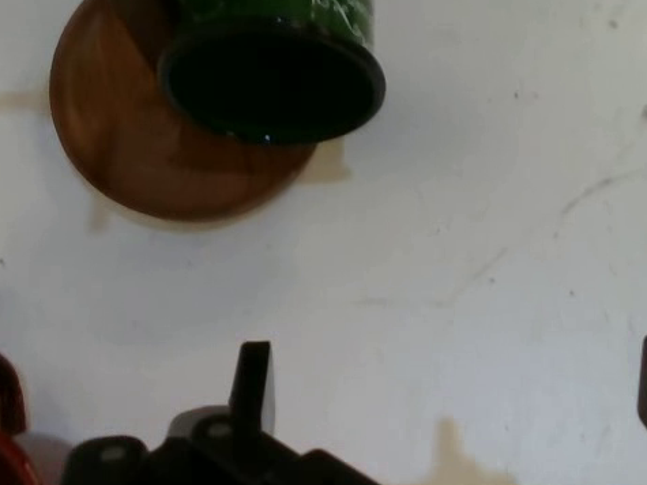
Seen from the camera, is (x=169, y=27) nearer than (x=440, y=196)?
Yes

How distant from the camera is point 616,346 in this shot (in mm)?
391

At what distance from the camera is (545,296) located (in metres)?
0.399

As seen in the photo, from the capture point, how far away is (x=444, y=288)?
40.4cm

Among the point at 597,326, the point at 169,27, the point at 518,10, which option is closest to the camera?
the point at 169,27

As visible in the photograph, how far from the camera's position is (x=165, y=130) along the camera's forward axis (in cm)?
42.8

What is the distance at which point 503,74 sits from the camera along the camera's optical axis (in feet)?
1.403

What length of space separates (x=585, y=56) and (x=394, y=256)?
0.469 ft

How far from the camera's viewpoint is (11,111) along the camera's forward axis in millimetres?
449

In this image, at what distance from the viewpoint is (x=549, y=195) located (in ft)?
1.346

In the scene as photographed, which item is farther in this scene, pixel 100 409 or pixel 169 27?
pixel 100 409

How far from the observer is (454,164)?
41.9 centimetres

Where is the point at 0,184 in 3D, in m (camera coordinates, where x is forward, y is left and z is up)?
(0.439, 0.173, 0.031)

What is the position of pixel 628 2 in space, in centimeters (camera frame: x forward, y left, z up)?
(43.0, -15.7, 12.5)

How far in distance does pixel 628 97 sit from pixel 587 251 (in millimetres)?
83

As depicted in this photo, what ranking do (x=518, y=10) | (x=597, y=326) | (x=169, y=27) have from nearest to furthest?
1. (x=169, y=27)
2. (x=597, y=326)
3. (x=518, y=10)

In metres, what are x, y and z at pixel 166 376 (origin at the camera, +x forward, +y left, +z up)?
(0.406, 0.077, -0.066)

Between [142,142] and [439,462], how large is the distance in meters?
0.217

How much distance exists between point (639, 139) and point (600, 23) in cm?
6.6

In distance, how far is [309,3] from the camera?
0.302 meters

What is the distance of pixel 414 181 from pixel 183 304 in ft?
0.435
